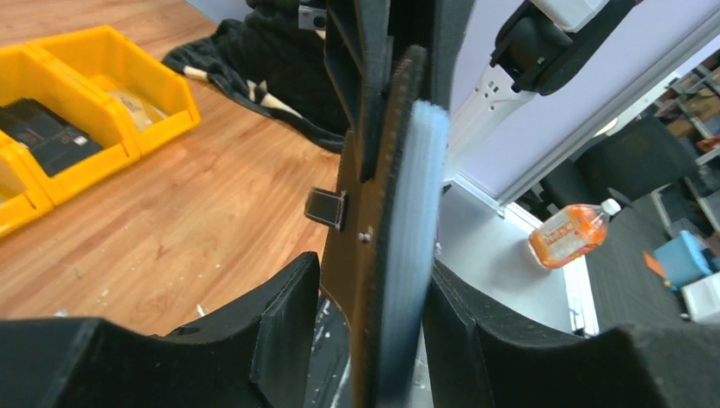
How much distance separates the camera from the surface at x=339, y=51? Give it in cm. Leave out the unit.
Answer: 17.3
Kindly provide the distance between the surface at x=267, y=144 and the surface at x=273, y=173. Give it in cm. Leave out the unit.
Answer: 7.1
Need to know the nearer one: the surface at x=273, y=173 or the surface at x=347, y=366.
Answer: surface at x=347, y=366
